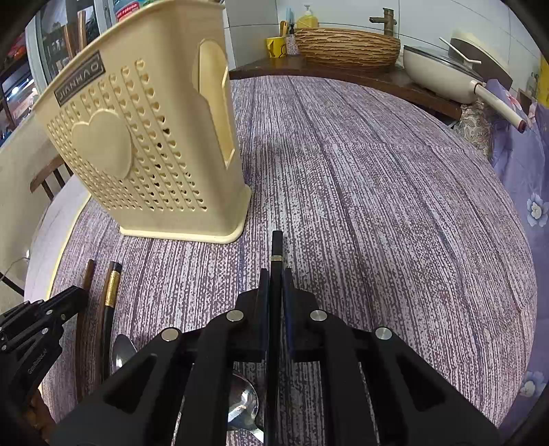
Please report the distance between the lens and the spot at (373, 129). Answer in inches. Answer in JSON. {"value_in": 9.6}
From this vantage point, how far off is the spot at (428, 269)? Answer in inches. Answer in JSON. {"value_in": 4.8}
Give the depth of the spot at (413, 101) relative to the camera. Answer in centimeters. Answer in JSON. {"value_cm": 41.8}
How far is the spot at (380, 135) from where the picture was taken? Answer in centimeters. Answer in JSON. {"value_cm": 23.4}
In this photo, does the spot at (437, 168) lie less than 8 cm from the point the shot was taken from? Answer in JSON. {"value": false}
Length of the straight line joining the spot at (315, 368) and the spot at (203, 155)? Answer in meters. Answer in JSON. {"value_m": 0.129}
